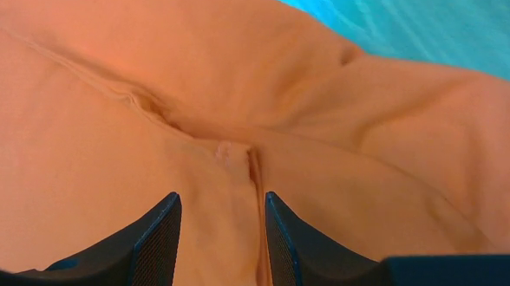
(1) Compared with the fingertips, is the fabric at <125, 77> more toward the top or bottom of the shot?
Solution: The fabric at <125, 77> is nearer the top of the shot than the fingertips.
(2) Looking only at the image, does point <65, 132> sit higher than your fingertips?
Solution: Yes.
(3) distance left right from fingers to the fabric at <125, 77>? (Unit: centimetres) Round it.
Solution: Just about 6 centimetres to the left.
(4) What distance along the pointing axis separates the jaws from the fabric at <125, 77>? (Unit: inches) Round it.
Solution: The fabric at <125, 77>: 4 inches.
